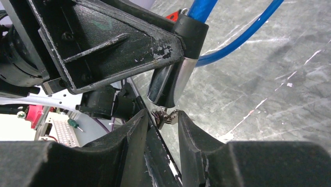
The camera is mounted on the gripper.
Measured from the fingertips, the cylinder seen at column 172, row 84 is 0.048 metres away.
